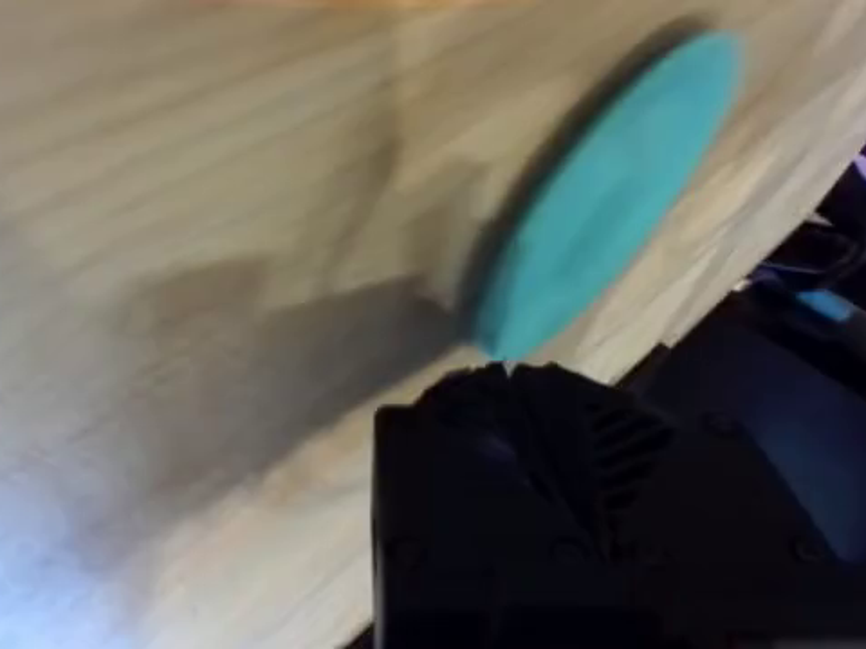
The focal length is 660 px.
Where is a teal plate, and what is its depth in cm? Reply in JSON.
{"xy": [601, 201], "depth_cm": 20.5}
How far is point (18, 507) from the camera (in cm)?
11.3
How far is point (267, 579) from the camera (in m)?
0.231
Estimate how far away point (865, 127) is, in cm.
62.1
